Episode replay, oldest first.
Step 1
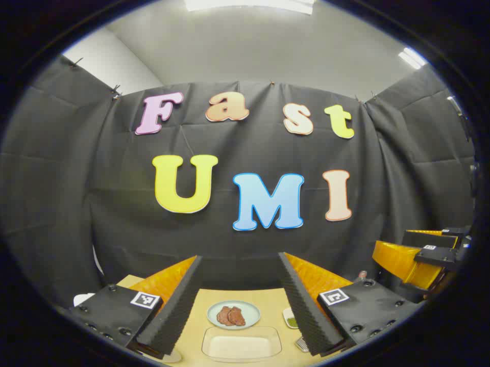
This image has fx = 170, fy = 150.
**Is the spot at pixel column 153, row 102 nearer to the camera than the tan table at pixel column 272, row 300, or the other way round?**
the tan table at pixel column 272, row 300

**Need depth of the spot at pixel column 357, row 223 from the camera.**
about 72.4 centimeters

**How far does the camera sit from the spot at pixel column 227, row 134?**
about 88.3 centimeters

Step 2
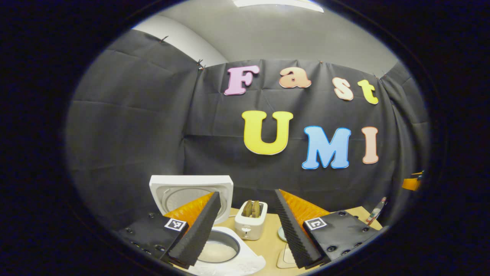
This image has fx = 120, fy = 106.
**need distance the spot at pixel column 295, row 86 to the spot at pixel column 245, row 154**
about 72.5 centimeters

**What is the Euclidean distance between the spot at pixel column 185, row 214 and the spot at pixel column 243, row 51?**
about 296.1 centimeters

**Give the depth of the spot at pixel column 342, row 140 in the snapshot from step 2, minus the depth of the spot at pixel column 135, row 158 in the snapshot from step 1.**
-12.4 centimeters

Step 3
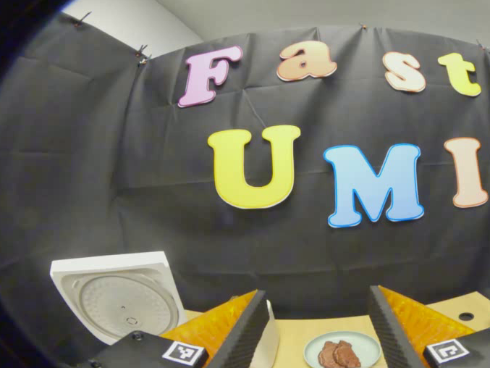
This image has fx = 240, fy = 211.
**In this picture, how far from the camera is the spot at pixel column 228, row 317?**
about 11.4 centimeters

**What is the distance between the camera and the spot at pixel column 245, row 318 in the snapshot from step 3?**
about 11.1 centimeters

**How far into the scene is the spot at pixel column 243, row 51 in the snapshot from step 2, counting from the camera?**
about 199.8 centimeters

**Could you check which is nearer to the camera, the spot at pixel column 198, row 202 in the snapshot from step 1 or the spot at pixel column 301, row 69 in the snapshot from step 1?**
the spot at pixel column 198, row 202 in the snapshot from step 1

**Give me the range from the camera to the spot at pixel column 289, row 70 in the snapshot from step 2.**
about 85.2 centimeters

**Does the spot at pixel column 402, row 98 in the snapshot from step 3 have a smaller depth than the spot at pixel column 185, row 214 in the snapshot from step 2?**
nope

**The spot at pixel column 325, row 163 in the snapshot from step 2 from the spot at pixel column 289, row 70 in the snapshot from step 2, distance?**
about 88.9 centimeters

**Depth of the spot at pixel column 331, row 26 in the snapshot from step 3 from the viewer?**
about 84.8 centimeters

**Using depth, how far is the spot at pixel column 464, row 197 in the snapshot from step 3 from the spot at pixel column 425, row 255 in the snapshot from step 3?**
about 32.4 centimeters

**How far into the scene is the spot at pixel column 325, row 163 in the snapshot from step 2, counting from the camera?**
about 72.4 centimeters

